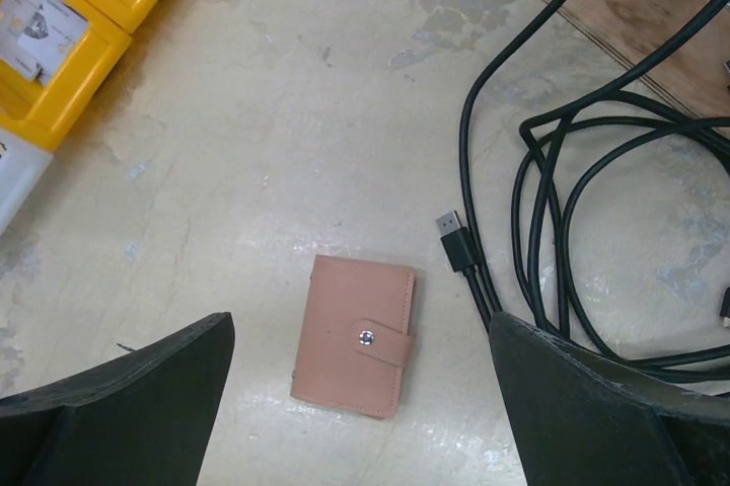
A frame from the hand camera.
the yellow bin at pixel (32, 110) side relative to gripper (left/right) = Left.
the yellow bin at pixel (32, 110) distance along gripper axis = 9.5 in.
